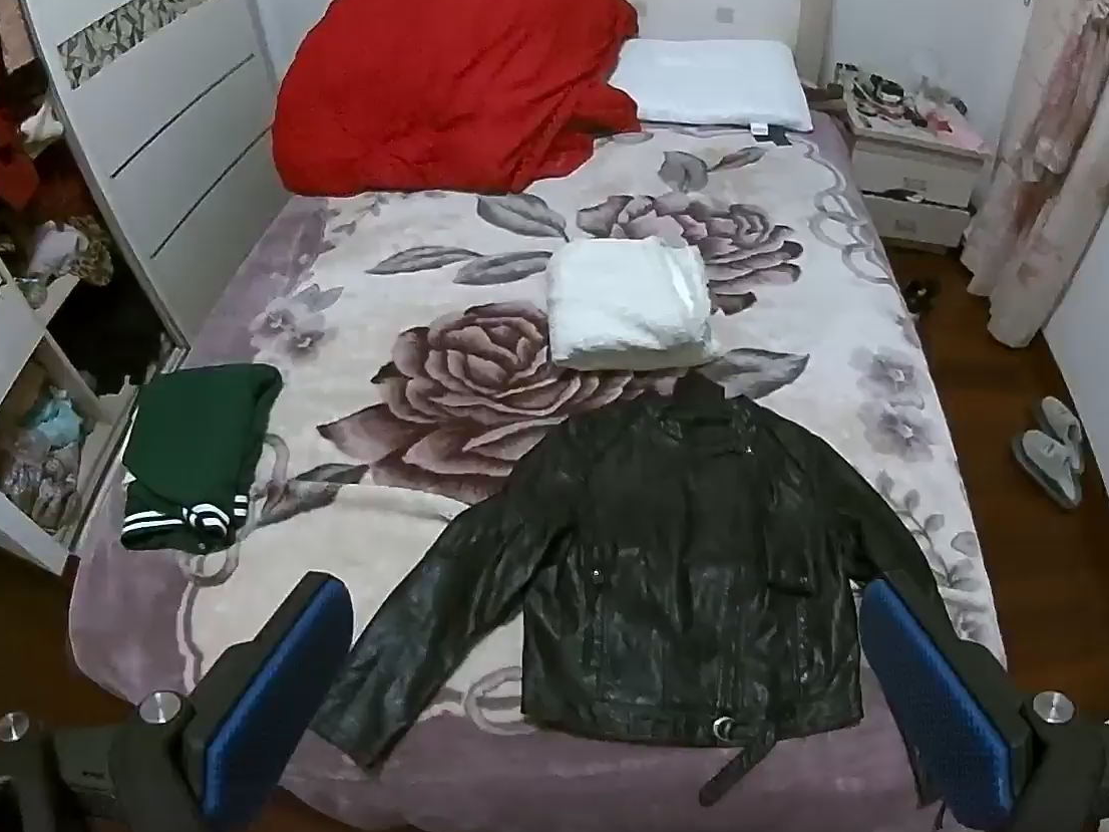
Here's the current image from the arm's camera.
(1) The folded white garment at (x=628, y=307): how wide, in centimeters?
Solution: 27.8 cm
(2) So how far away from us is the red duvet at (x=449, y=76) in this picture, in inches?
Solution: 53.7 in
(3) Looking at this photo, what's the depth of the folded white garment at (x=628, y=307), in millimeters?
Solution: 992 mm
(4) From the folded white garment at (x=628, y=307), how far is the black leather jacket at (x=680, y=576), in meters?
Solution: 0.439 m
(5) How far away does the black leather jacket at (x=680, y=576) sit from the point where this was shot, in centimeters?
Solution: 77.9 cm
